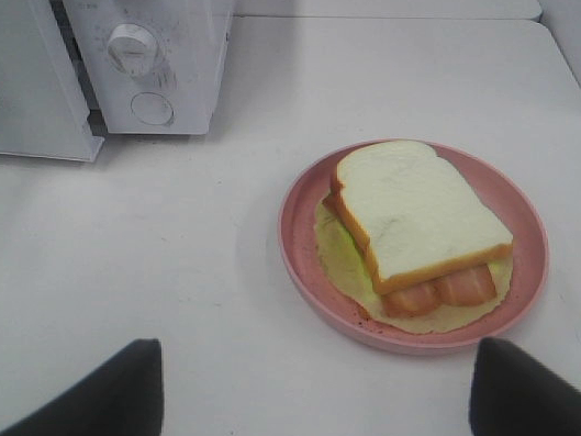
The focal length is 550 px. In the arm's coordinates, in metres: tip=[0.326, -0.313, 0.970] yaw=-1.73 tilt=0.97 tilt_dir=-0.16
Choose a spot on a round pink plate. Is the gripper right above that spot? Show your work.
Round pink plate: pixel (298, 231)
Going straight down, the gripper lands: below the image
Error right in the image ~ -0.009 m
Error up in the image ~ 0.219 m
Image right, in the arm's axes = (cos(yaw), sin(yaw)) = (cos(-1.73), sin(-1.73)) = (-0.159, -0.987)
Image up, in the arm's axes = (-sin(yaw), cos(yaw)) = (0.987, -0.159)
Move = error right * image right + error up * image up = -0.009 * (-0.159, -0.987) + 0.219 * (0.987, -0.159) = (0.218, -0.026) m
New position = tip + move = (0.326, -0.313) + (0.218, -0.026) = (0.544, -0.339) m
Length of the move = sqrt(0.218**2 + (-0.026)**2) = 0.220 m
Lined up (within 0.02 m)? 0.220 >= 0.02, so no
